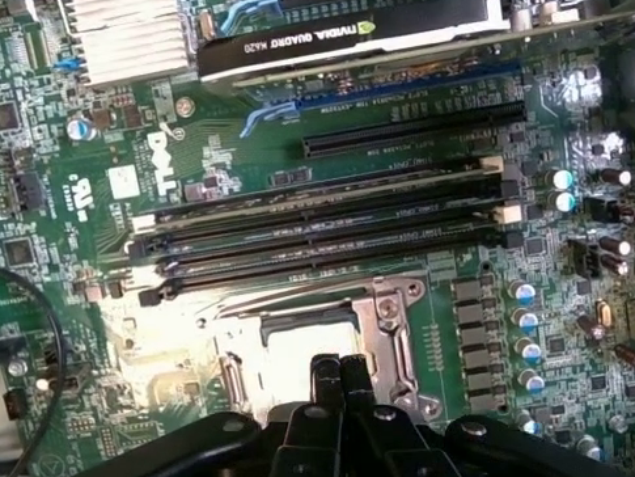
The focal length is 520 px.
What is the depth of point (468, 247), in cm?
21.6
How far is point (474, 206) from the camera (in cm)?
21.6
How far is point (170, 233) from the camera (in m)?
0.218
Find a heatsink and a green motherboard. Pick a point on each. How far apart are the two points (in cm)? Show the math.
Heatsink: pixel (122, 13), depth: about 20.3 cm
Green motherboard: pixel (64, 203), depth: about 22.4 cm
Difference in the image plane: about 8.1 cm
Depth difference = 22.4 - 20.3 = 2.1 cm
Total distance = sqrt(difference in the image plane^2 + depth difference^2) = sqrt(8.1^2 + 2.1^2) = 8.4 cm
